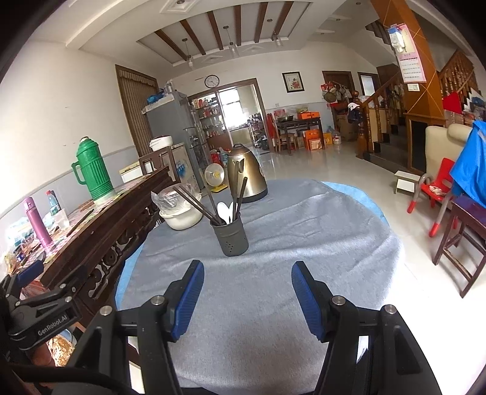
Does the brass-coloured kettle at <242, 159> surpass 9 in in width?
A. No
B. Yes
A. No
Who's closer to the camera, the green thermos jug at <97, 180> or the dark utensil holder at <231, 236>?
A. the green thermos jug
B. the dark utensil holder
B. the dark utensil holder
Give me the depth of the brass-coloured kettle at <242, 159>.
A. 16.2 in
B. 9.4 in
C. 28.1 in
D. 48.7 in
C. 28.1 in
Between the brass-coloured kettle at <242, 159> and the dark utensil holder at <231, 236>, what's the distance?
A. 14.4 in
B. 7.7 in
A. 14.4 in
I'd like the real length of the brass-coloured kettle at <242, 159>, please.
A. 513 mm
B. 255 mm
B. 255 mm
